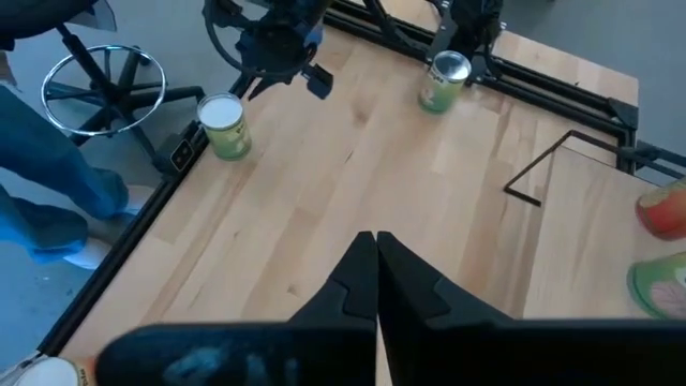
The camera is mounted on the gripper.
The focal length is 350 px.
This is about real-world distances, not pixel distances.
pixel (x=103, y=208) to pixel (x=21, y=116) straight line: 411 millimetres.
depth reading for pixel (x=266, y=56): 432 millimetres.
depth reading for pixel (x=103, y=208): 1208 millimetres.
